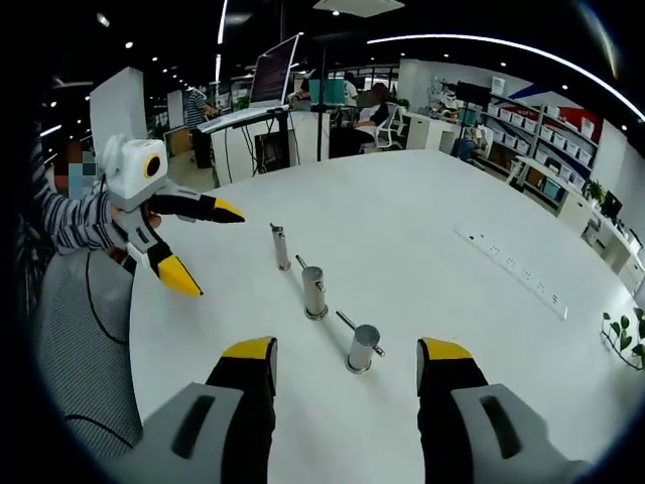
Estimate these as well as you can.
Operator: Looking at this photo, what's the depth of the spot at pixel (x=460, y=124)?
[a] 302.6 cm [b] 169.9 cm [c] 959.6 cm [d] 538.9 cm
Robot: a
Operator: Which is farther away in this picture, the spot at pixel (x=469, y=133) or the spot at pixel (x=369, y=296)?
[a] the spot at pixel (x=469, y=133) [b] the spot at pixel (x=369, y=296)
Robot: a
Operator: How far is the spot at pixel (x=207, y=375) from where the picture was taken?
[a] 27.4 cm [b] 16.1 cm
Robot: b
